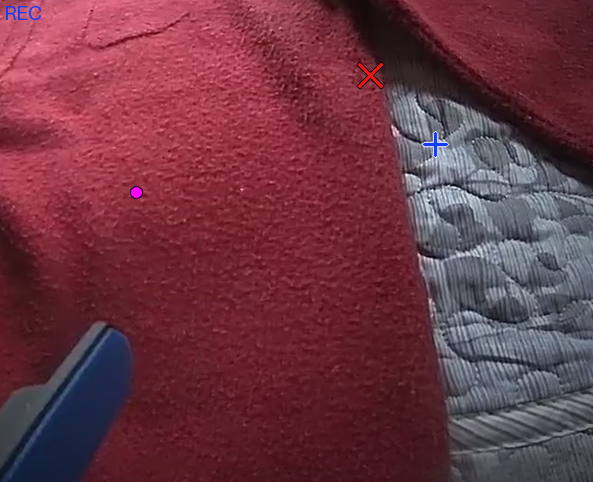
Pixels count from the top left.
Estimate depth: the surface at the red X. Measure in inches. 11.2 inches.
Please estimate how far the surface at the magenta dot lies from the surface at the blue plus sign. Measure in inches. 6.0 inches.
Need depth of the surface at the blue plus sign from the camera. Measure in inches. 10.8 inches.
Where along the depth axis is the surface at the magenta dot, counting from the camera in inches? 11.0 inches.
